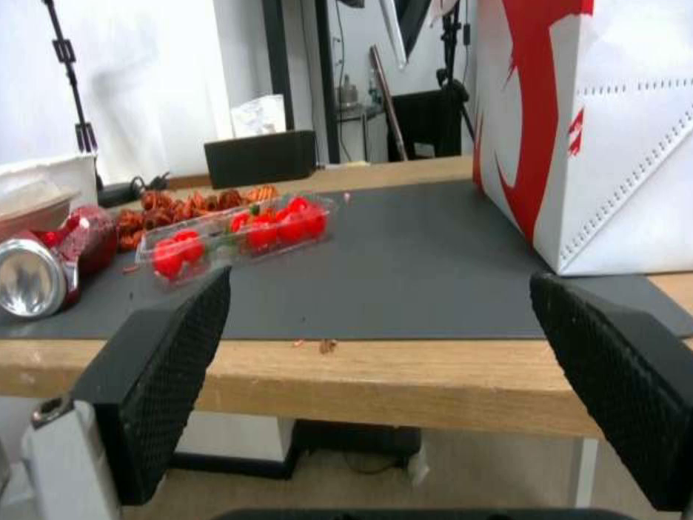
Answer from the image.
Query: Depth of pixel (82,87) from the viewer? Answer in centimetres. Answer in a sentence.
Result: Pixel (82,87) is at a depth of 95.7 centimetres.
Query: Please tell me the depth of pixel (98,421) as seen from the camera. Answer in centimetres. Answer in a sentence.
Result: Pixel (98,421) appears at a camera distance of 6.8 centimetres.
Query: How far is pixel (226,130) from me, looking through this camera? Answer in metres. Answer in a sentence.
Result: From the viewpoint of this photo, pixel (226,130) is 0.887 metres away.
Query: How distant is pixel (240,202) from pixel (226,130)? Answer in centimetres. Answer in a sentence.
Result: Pixel (226,130) and pixel (240,202) sit about 42.0 centimetres from each other.
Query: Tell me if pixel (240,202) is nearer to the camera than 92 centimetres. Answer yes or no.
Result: yes
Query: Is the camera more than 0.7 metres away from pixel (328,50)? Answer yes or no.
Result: yes
